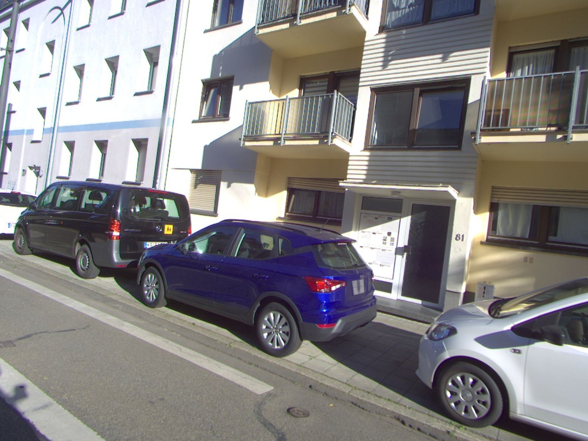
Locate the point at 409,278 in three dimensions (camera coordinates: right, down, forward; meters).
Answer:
(2.86, 1.38, 8.74)

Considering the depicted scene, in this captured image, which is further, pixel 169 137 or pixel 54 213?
pixel 169 137

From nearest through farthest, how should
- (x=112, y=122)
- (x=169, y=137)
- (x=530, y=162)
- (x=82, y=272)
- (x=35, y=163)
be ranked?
(x=530, y=162) < (x=82, y=272) < (x=169, y=137) < (x=112, y=122) < (x=35, y=163)

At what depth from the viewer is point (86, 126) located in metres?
15.1

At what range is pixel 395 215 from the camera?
25.8ft

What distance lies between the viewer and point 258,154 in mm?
10012

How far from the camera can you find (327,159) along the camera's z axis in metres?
9.39

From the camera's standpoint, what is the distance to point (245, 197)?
400 inches

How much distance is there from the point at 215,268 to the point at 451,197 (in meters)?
4.55

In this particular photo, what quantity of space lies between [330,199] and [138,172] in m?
7.59

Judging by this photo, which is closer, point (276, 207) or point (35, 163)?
point (276, 207)

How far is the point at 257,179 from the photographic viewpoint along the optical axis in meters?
10.1

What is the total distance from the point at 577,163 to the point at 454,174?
211 centimetres

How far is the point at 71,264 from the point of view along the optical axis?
871 centimetres

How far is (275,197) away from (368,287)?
234 inches

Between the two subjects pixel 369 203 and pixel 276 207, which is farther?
pixel 276 207

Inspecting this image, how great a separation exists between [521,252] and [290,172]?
19.3 feet

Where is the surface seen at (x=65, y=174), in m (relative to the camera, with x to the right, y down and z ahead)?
(-9.86, -1.89, 16.33)

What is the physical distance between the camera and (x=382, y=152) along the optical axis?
7934 mm

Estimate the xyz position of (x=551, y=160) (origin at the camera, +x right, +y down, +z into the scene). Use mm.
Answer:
(4787, -1073, 6504)

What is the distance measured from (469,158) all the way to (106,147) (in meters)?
13.6

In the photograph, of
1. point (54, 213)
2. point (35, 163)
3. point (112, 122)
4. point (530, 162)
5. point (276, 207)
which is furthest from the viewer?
point (35, 163)

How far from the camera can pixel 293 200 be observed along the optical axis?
11.0 metres
